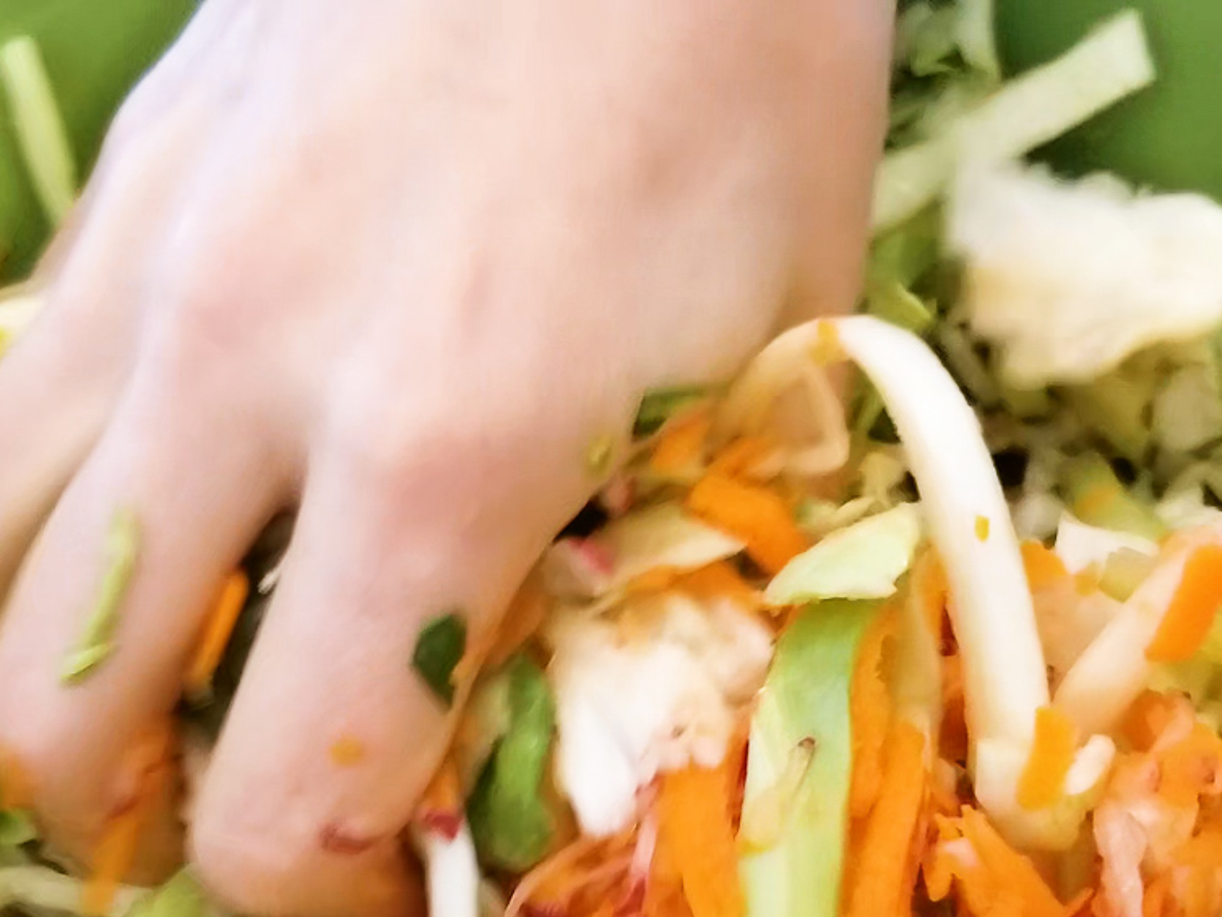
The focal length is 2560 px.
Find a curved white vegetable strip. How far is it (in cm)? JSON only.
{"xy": [950, 534], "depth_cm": 32.1}
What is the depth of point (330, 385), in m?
0.299
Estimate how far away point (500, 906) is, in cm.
32.3
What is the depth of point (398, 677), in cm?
30.1
